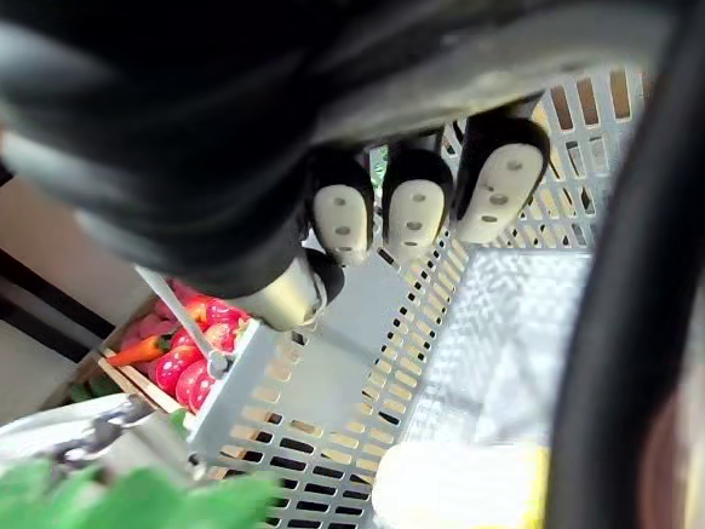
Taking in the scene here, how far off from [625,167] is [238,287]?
0.078 metres

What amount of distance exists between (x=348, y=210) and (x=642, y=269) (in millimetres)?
59

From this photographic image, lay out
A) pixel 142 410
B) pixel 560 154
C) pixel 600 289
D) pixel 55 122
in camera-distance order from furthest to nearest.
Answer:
pixel 560 154
pixel 142 410
pixel 600 289
pixel 55 122

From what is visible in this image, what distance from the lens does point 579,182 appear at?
0.808 feet

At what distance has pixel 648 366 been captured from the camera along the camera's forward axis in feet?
0.237

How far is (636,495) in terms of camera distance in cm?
7.4

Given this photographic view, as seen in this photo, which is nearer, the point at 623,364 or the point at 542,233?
the point at 623,364

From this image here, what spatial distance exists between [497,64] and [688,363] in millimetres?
81

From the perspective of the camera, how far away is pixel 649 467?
8.0cm

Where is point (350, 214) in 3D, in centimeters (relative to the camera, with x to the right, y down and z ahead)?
(0.0, -1.2, 9.1)

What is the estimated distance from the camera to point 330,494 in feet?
0.790

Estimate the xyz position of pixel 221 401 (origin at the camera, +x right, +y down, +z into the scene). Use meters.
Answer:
(-0.066, 0.069, 0.182)

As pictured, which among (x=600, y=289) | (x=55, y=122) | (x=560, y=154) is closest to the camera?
(x=55, y=122)

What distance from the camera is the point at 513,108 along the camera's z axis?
0.081 meters

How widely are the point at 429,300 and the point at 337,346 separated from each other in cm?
10.5

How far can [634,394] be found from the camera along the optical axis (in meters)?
0.076

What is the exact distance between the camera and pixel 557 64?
62 mm

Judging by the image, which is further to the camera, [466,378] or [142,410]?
[466,378]

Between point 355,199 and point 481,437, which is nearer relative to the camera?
point 355,199

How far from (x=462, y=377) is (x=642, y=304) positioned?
250 mm

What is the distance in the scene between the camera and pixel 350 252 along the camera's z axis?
105 mm

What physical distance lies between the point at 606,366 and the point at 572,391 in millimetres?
15

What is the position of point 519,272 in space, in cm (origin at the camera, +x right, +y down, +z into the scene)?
(14.1, 0.7, 30.9)
